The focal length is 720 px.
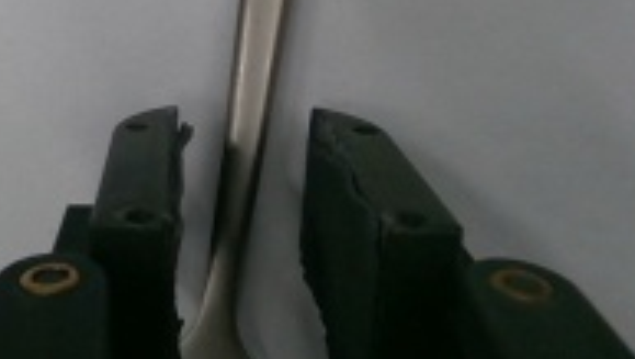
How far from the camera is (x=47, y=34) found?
0.358 feet

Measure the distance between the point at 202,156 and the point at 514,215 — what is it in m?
0.047

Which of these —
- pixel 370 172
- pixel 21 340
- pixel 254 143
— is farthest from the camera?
pixel 254 143

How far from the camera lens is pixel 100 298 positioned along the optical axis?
6.3 centimetres

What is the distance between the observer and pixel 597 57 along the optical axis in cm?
11.4

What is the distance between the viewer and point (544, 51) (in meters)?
0.114

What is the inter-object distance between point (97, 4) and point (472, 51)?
5.9cm

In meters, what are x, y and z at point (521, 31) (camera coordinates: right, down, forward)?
(0.030, -0.022, 0.114)

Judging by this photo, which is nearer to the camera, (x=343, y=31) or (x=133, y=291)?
(x=133, y=291)

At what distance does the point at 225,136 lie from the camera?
0.112 m

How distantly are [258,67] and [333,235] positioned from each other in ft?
0.122

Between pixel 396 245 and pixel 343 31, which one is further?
pixel 343 31

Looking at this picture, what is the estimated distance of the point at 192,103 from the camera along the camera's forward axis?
111mm

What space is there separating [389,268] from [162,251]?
22 mm

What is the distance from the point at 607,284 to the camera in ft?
0.379

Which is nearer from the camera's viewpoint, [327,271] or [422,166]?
[327,271]

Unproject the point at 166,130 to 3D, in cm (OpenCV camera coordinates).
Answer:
(-1.9, -0.6, 8.7)

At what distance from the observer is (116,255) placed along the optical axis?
0.224 feet

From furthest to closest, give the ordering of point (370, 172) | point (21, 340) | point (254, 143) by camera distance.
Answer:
1. point (254, 143)
2. point (370, 172)
3. point (21, 340)

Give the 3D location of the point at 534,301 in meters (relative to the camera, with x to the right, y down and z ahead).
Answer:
(0.019, 0.011, 0.069)

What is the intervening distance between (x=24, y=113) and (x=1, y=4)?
0.019 metres

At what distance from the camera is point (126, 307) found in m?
0.070
